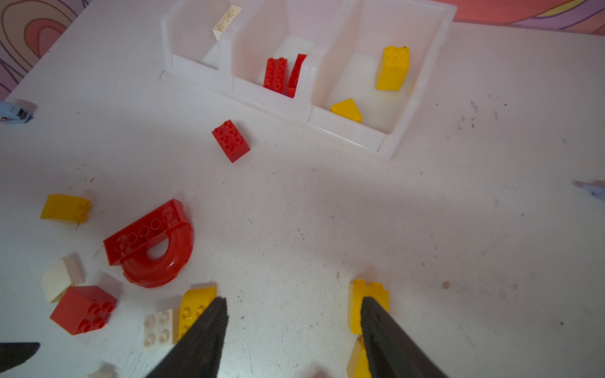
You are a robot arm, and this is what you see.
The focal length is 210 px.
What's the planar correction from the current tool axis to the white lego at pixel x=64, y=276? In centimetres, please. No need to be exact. Left by 29 centimetres, down by 12 centimetres
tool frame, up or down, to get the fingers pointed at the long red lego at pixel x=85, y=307 Down
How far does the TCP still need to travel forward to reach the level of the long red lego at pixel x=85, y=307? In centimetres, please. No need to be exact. 9 centimetres
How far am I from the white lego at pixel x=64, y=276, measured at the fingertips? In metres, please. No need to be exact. 0.33 metres
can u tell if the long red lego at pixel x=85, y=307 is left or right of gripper Left
